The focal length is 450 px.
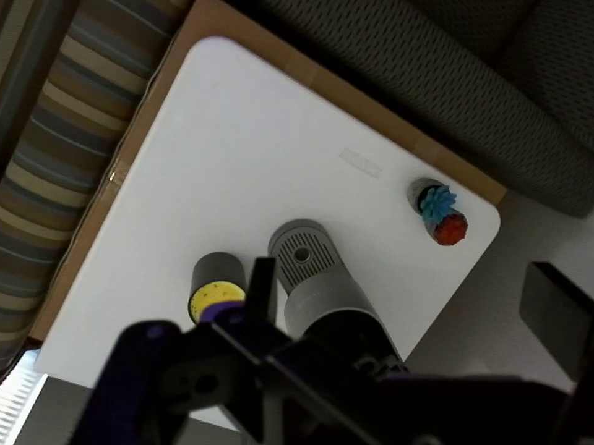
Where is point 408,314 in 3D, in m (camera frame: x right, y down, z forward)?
(0.210, 0.174, 0.848)

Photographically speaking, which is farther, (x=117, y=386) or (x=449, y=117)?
(x=449, y=117)

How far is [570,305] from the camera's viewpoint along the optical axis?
0.128m

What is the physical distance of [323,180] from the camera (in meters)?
0.724

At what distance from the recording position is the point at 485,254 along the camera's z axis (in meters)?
1.063

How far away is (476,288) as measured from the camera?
104.9 centimetres

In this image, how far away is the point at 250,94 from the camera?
661 mm

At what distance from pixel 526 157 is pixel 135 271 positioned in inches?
27.86

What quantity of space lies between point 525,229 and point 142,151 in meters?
0.808

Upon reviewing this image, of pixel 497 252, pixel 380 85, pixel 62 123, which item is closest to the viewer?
pixel 62 123

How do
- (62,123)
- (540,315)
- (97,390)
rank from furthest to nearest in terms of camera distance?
(62,123), (540,315), (97,390)

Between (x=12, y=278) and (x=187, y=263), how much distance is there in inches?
11.22

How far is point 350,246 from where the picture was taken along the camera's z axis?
30.55 inches

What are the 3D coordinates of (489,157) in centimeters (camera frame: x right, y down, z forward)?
(35.7, -12.0, 82.8)

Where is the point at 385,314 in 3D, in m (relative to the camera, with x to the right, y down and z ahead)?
(0.165, 0.172, 0.840)

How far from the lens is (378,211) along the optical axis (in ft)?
2.491

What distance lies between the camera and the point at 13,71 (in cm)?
82.5

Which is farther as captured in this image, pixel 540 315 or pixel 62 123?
pixel 62 123

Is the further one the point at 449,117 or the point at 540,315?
the point at 449,117

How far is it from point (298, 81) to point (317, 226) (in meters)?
0.231

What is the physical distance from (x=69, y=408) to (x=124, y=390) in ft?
4.402

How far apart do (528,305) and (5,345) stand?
89.5cm

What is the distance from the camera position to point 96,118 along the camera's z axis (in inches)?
27.49
